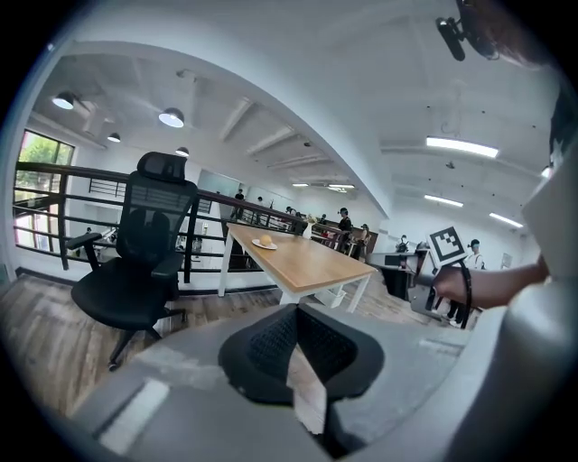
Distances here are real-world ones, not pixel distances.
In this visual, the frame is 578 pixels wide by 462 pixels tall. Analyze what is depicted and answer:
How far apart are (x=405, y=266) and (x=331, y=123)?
2290 mm

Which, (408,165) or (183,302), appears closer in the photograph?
(183,302)

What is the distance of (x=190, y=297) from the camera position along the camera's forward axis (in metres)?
1.046

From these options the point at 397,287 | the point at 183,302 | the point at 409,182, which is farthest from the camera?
the point at 409,182

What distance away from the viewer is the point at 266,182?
260.85 inches

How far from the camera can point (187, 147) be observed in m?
4.083

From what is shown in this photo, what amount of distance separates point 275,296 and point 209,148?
6.210 m

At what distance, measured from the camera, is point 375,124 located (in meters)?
2.146

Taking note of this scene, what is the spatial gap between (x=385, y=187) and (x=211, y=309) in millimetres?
4909

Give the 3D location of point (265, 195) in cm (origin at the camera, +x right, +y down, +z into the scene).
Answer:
(-123.2, -183.7, 644.0)

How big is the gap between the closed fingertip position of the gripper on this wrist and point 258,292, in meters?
1.625

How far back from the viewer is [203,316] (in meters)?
0.916

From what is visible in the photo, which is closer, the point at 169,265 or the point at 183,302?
the point at 169,265

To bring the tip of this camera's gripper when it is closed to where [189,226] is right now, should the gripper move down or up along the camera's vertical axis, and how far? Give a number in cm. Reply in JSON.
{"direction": "up", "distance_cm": 10.7}

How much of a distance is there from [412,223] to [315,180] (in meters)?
4.272

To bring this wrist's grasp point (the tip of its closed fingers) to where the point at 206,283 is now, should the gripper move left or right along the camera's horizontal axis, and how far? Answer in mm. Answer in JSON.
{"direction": "left", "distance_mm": 879}

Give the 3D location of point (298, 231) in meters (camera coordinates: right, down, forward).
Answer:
(0.100, -0.021, 1.877)

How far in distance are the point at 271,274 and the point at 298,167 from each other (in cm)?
642.9

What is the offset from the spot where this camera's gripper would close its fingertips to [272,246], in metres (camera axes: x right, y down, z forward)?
(-0.119, 0.028, 0.678)

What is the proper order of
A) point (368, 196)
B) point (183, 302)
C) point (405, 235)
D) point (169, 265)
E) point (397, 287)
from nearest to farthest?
point (397, 287), point (169, 265), point (183, 302), point (368, 196), point (405, 235)

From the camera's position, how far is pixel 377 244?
4884mm

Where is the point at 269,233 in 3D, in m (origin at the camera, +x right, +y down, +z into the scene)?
(-0.203, 0.003, 1.265)

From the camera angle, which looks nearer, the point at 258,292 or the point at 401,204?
the point at 258,292

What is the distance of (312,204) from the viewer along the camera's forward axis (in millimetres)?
6281

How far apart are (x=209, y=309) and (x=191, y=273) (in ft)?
1.486

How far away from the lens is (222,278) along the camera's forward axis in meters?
1.203

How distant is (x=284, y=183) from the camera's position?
6.764m
